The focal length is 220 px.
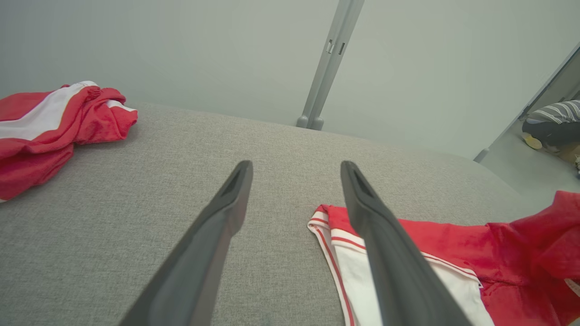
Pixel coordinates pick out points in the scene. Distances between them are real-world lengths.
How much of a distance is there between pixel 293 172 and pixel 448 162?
40.2 cm

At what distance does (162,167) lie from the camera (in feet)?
0.86

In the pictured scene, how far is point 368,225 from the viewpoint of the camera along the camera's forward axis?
79 mm

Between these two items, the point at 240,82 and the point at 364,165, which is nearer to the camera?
the point at 364,165

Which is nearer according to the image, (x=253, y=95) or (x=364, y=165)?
(x=364, y=165)

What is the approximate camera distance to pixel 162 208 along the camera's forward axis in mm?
221

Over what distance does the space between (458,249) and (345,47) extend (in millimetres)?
509

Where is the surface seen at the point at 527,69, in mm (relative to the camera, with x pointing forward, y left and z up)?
(730, -836, 306)

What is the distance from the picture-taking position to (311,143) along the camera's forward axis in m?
0.40

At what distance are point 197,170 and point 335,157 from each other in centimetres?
22.1

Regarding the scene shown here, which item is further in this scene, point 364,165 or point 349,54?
point 349,54

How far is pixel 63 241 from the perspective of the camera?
175mm

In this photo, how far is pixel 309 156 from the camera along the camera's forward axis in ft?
1.19

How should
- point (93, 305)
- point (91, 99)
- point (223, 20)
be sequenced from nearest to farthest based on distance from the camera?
point (93, 305)
point (91, 99)
point (223, 20)

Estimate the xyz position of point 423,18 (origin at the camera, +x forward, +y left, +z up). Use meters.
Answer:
(0.562, -0.349, 0.360)

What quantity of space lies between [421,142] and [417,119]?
0.13m

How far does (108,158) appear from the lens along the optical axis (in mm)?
252

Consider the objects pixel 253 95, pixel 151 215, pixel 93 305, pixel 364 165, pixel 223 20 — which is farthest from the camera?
pixel 253 95

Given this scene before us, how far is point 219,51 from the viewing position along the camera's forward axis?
0.54m

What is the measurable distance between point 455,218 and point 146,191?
1.395 ft

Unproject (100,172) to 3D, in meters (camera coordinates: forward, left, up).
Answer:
(0.234, 0.204, -0.018)

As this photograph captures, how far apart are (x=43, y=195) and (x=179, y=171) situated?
122 millimetres

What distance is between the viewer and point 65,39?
0.47 metres
